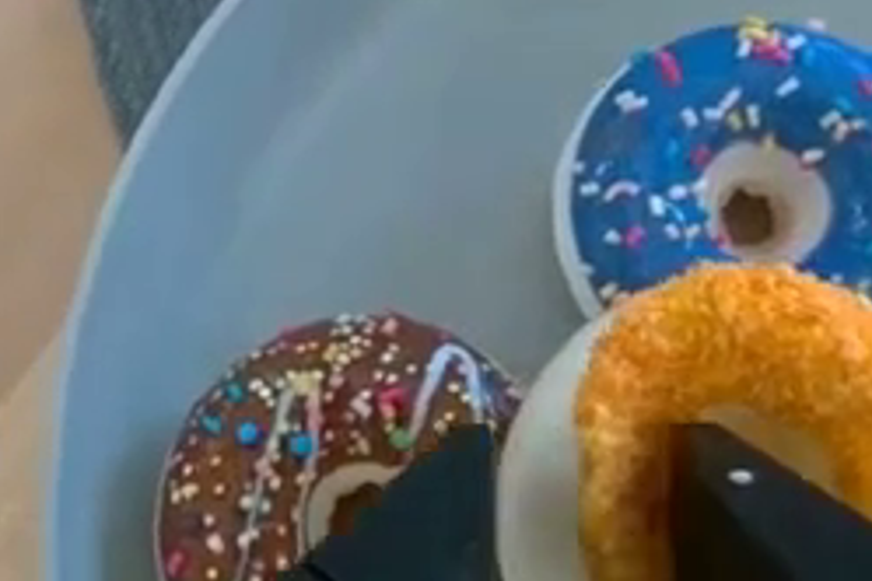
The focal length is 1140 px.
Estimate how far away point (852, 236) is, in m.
0.129
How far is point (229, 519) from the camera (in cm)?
12.1
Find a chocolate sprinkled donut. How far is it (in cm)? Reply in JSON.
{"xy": [299, 463], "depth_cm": 12.2}
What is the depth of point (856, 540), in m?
0.078
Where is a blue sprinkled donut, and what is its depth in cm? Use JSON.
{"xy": [761, 166], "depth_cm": 13.2}
